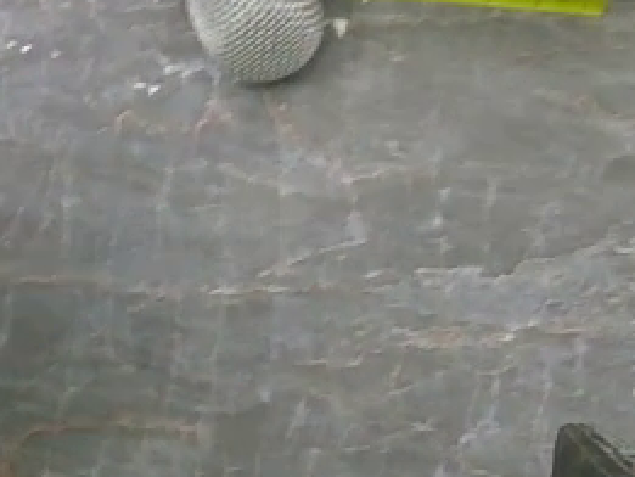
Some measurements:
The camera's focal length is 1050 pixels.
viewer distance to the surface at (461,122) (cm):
36.1
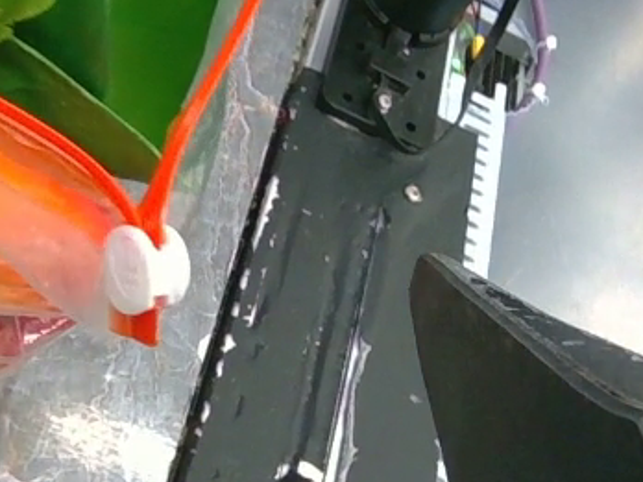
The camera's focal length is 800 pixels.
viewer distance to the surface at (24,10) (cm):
17.0
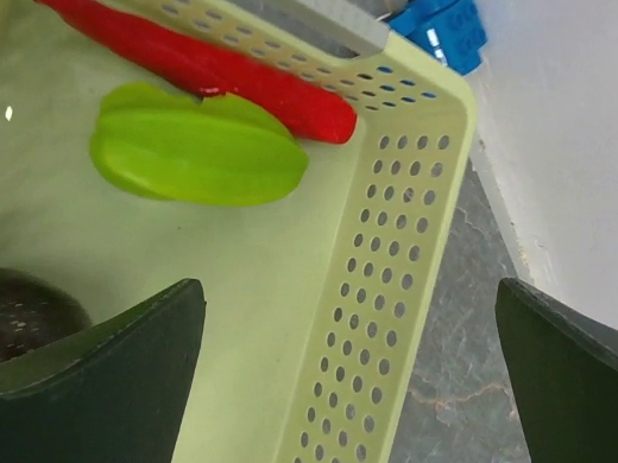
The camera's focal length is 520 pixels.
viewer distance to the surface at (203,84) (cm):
24.5
